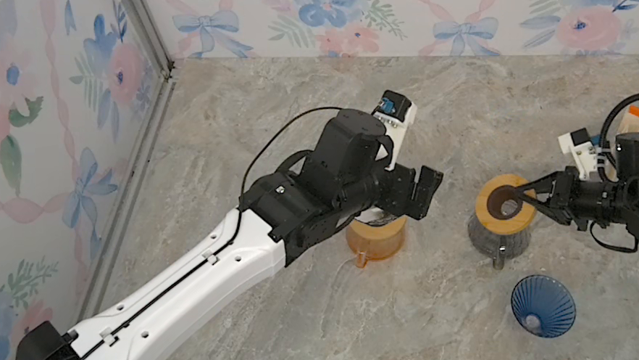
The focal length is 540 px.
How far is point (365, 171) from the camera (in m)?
0.585
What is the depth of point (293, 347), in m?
0.843
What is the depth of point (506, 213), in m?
0.855
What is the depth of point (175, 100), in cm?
117.2
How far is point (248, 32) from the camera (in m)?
1.201
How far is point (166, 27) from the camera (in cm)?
118.5
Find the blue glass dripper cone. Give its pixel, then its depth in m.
(543, 308), 0.847 m
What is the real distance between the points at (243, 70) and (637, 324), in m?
0.924
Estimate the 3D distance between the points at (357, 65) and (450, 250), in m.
0.486
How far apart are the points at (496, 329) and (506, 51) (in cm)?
63.5
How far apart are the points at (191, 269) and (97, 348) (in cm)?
8.8
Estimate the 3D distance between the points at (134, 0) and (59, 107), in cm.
30.9
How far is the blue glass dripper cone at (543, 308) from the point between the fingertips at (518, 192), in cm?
18.2
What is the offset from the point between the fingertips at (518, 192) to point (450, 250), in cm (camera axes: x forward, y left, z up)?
8.5, 9.8, -11.3
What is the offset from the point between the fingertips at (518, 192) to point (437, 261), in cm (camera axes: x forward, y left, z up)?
7.1, 12.3, -12.8
